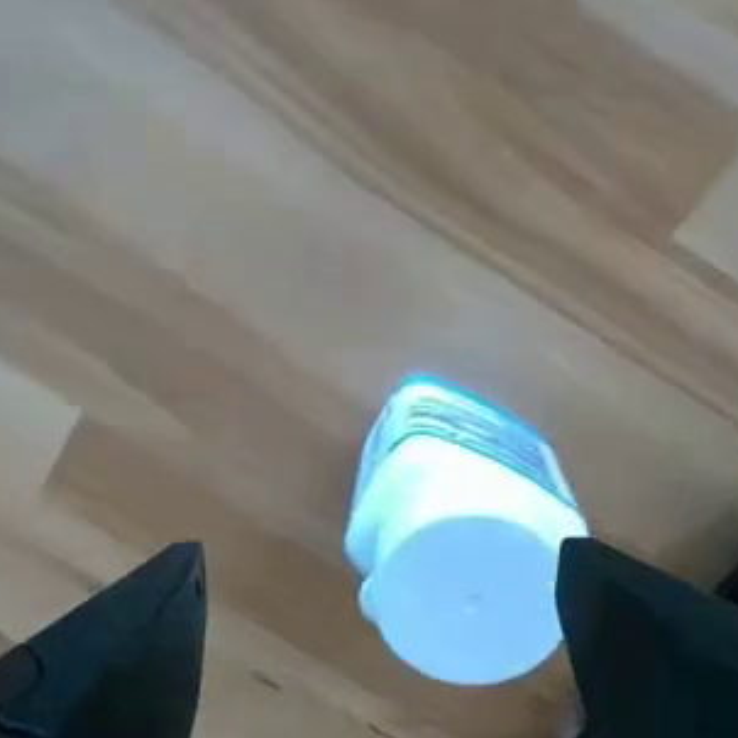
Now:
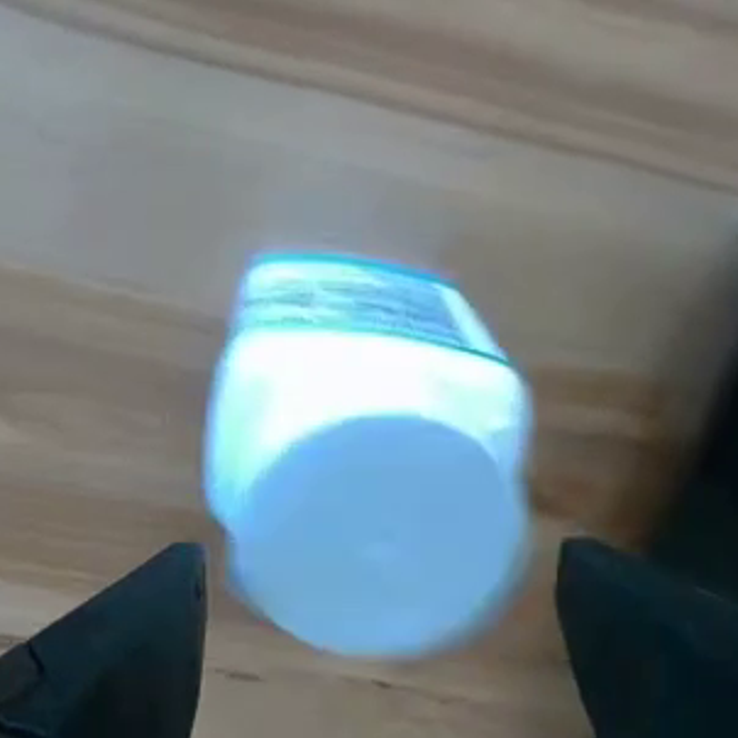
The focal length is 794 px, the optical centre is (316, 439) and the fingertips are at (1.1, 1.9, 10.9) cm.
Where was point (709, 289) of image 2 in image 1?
[732, 513]
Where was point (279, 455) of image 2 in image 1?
[432, 526]
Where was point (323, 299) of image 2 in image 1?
[466, 425]
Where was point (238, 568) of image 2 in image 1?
[361, 600]
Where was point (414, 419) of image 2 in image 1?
[521, 531]
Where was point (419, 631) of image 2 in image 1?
[483, 676]
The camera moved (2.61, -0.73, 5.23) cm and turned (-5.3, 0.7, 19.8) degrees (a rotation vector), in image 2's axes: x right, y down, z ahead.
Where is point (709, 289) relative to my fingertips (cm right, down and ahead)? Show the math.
Match in image 1: (732, 513)
Lens distortion: small
Corrected for the turn = (732, 513) rotated by (5.3, -0.7, -19.8) degrees = (709, 297)
Shift in y = 297 - 289 = 8 px, too small to triangulate
Depth ≈ 18.4 cm
Right of the camera = (x - centre x) * depth / focal length = (709 - 316) * 18.4 / 794 = 9.1 cm
Down from the camera = (y - centre y) * depth / focal length = (289 - 439) * 18.4 / 794 = -3.5 cm
From the fingertips = (right, down, depth) - fingertips = (9.1, -3.5, 18.4) - (1.1, 1.9, 10.9) = (8.0, -5.4, 7.5) cm
If I closed now, would that point be between the fingertips? no
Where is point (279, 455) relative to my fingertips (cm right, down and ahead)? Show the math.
Match in image 1: (432, 526)
Lens distortion: small
Corrected for the turn = (432, 526) rotated by (5.3, -0.7, -19.8) degrees = (432, 411)
Shift in x = 432 - 279 = 153 px
Pixels from centre = 432 - 316 = 116 px
Depth = (focal length * move right - pixels from centre * move ahead) / shift = (794 * 2.61 - 116 * 5.23) / 153 = (2072.34 - 606.68) / 153 = 1465.66 / 153 = 9.6 cm
Right of the camera = (x - centre x) * depth / focal length = (279 - 316) * 9.6 / 794 = -0.4 cm
Down from the camera = (y - centre y) * depth / focal length = (455 - 439) * 9.6 / 794 = 0.2 cm
From the fingertips = (right, down, depth) - fingertips = (-0.4, 0.2, 9.6) - (1.1, 1.9, 10.9) = (-1.5, -1.7, -1.3) cm
If I closed now, would that point be between the fingertips? no
